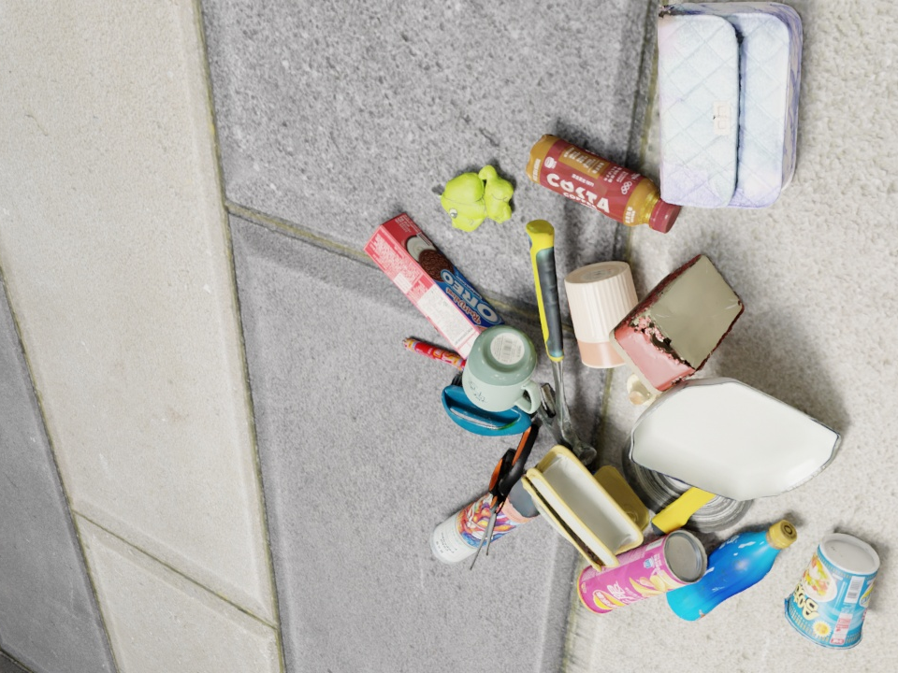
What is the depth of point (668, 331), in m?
0.875
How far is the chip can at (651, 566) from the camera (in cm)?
117.0
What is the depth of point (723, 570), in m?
1.078
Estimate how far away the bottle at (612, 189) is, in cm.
95.4
